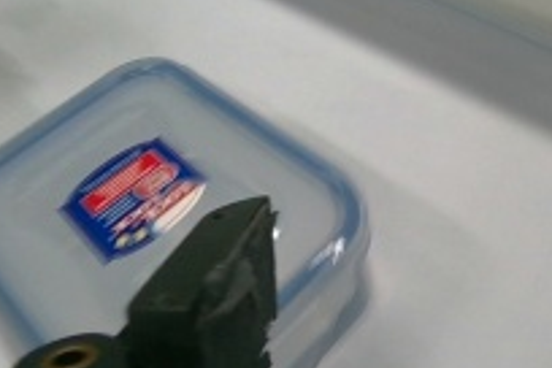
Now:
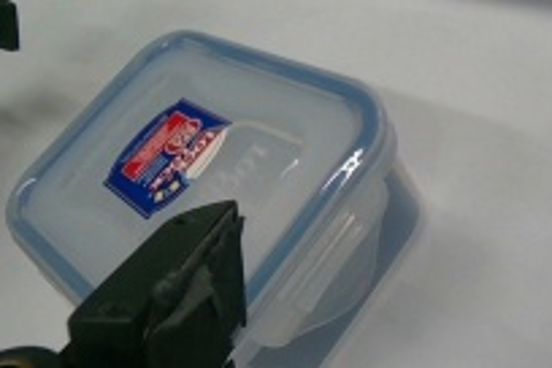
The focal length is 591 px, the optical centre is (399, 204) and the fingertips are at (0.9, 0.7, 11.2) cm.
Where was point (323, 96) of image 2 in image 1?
[309, 175]
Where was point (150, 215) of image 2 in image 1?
[109, 260]
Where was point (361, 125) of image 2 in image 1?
[344, 216]
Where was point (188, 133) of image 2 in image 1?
[160, 179]
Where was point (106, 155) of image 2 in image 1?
[65, 178]
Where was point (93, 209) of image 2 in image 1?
[44, 236]
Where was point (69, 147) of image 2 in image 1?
[20, 154]
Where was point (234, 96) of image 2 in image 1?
[215, 150]
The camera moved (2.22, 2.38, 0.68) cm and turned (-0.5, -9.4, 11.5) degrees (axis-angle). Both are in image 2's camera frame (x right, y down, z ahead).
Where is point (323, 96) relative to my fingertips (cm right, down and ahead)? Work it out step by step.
Same point in image 1: (309, 175)
Lens distortion: small
Without the rotation = (309, 175) rotated by (0.5, 9.4, -11.5) degrees = (402, 179)
Disparity in y = 179 - 96 = 83 px
Pixels from centre = 179 - 204 = -25 px
Depth = (focal length × move down - pixels from centre × move ahead) / disparity = (591 × 2.38 - (-25) × 0.68) / 83 = (1406.58 - (-17)) / 83 = 1423.58 / 83 = 17.2 cm
Right of the camera = (x - centre x) × depth / focal length = (323 - 399) × 17.2 / 591 = -2.2 cm
Down from the camera = (y - centre y) × depth / focal length = (96 - 204) × 17.2 / 591 = -3.1 cm
From the fingertips = (right, down, depth) - fingertips = (-2.2, -3.1, 17.2) - (0.9, 0.7, 11.2) = (-3.1, -3.8, 6.0) cm
Between the fingers? no
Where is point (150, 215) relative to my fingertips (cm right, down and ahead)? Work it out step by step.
Same point in image 1: (109, 260)
Lens distortion: small
Without the rotation = (109, 260) rotated by (0.5, 9.4, -11.5) degrees = (236, 295)
Disparity in x = 236 - 150 = 86 px
Pixels from centre = 236 - 399 = -163 px
Depth = (focal length × move right - pixels from centre × move ahead) / disparity = (591 × 2.22 - (-163) × 0.68) / 86 = (1312.02 - (-110.84)) / 86 = 1422.86 / 86 = 16.5 cm
Right of the camera = (x - centre x) × depth / focal length = (150 - 399) × 16.5 / 591 = -7.0 cm
Down from the camera = (y - centre y) × depth / focal length = (215 - 204) × 16.5 / 591 = 0.3 cm
From the fingertips = (right, down, depth) - fingertips = (-7.0, 0.3, 16.5) - (0.9, 0.7, 11.2) = (-7.9, -0.4, 5.3) cm
Between the fingers? no
